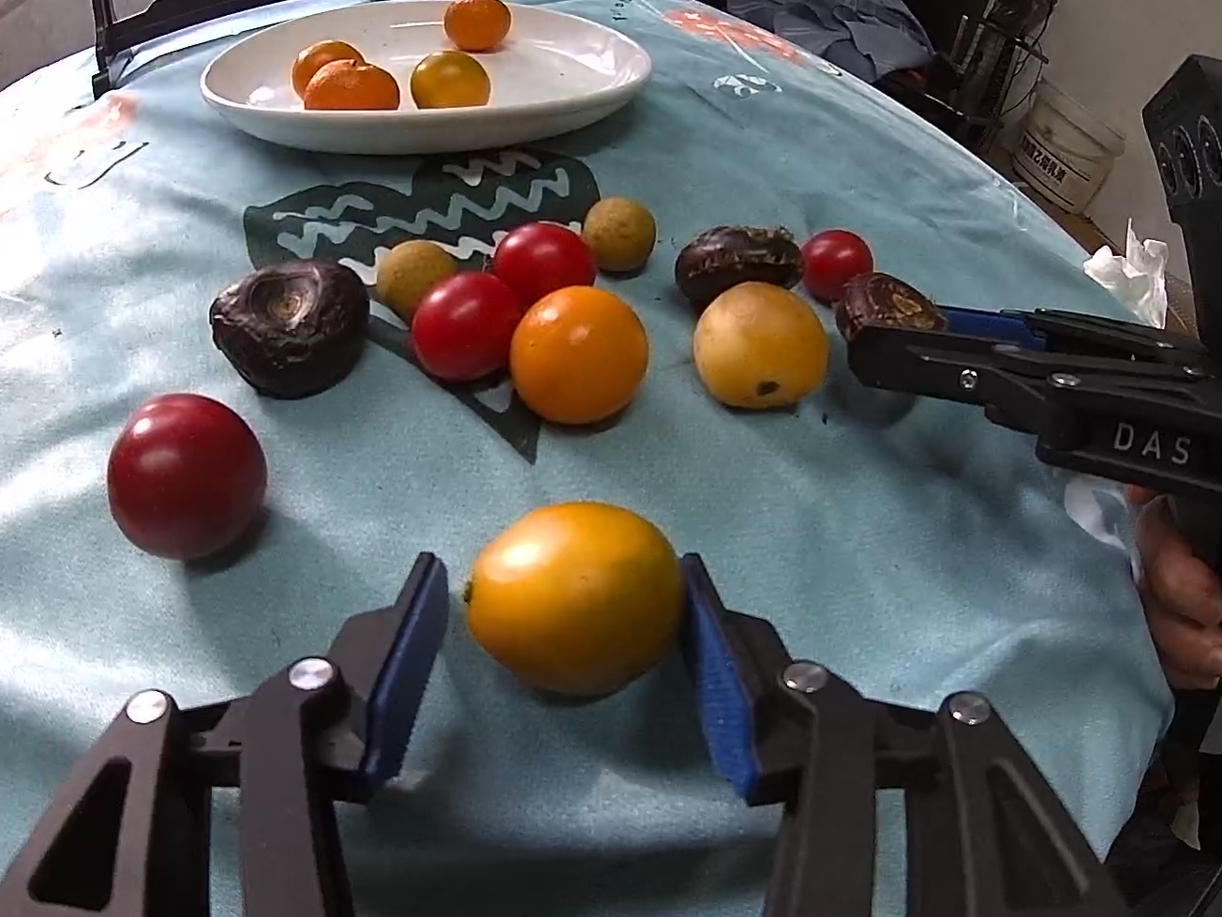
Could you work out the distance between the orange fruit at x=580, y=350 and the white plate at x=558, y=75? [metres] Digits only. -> 0.268
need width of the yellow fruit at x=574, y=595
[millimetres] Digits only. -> 37
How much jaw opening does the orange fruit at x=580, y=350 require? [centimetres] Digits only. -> 3.5
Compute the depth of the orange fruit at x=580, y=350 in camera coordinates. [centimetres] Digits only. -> 13.8
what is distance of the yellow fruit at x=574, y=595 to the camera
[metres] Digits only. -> 0.094
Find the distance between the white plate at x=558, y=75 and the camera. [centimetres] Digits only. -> 31.7
